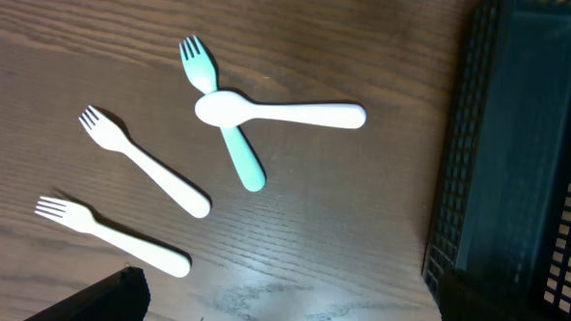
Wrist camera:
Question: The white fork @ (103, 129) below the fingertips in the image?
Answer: no

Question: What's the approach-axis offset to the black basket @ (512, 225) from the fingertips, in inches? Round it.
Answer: 7 inches

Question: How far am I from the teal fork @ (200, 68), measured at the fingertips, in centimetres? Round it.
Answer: 25 centimetres

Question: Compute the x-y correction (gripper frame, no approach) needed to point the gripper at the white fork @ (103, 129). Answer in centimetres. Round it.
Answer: 18 centimetres left / 2 centimetres down

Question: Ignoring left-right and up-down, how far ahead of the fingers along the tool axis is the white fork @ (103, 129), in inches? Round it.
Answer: 9 inches

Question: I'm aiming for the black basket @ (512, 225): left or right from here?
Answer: right

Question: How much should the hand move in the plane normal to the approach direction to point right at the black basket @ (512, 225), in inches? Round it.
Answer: 8 inches right / 4 inches down

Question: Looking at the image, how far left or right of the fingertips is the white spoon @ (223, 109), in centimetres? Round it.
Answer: 6 centimetres left

